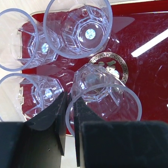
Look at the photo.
Are the gripper fingertips closer than 18 centimetres to the dark red tray at pixel (159, 73)?
a. No
b. Yes
Answer:
b
